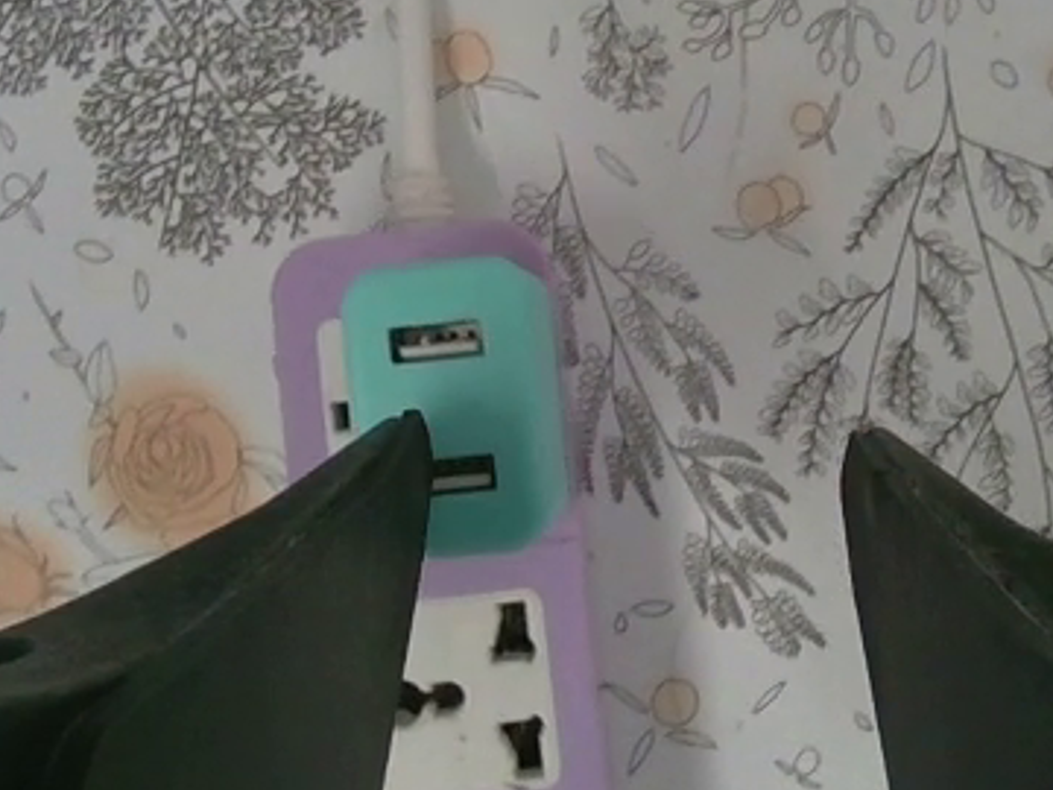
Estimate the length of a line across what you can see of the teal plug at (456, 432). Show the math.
Actual size ≈ 3.9 cm
Edges: (441, 258), (467, 553)
Apparent size = √((467 − 441)² + (553 − 258)²) = 296 px
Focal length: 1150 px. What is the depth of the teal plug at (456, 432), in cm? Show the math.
Distance = focal length × actual size / apparent size = 1150 × 3.9 / 296 = 15.2 cm
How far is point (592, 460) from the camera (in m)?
0.228
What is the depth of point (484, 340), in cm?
15.4
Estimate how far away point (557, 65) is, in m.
0.233
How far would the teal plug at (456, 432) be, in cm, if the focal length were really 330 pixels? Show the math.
Distance = focal length × actual size / apparent size = 330 × 3.9 / 296 = 4.3 cm
